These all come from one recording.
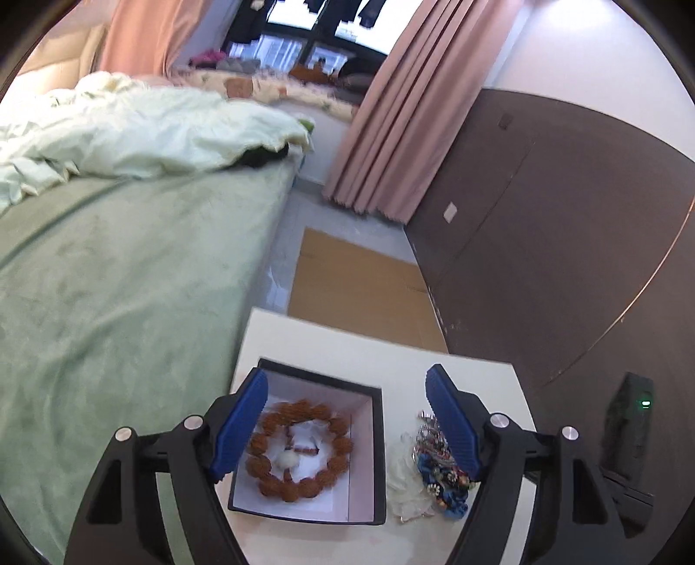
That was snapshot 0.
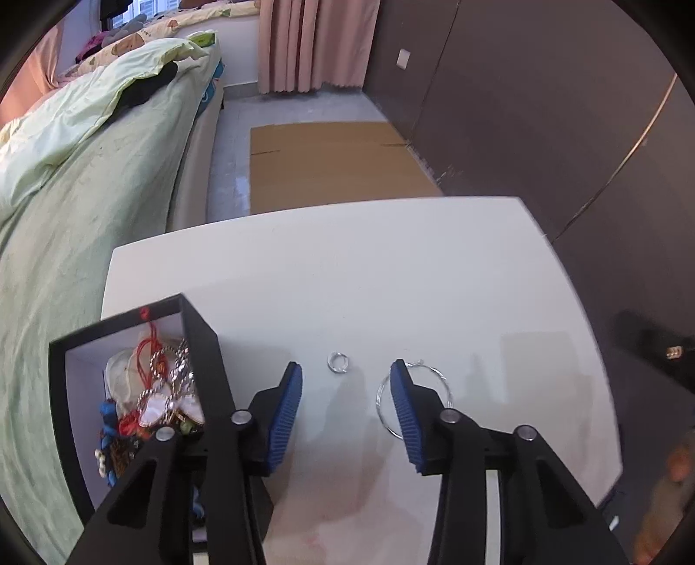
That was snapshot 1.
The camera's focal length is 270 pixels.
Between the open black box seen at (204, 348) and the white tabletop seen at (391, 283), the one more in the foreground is the open black box.
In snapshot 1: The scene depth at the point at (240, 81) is one thousand fifty-six millimetres.
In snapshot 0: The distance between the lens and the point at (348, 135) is one thousand three hundred thirty-three millimetres.
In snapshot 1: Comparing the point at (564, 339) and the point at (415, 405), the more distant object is the point at (564, 339).
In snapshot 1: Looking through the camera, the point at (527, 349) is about one hundred eighty-two millimetres away.
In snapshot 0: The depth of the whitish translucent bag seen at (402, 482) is two hundred twelve millimetres.
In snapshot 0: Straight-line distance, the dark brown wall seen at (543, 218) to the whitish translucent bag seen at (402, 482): nine hundred sixty-six millimetres.
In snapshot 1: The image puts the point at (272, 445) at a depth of sixty-eight millimetres.
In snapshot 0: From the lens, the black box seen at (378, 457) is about one hundred seventy-nine millimetres away.
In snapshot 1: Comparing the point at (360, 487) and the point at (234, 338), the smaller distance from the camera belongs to the point at (360, 487).
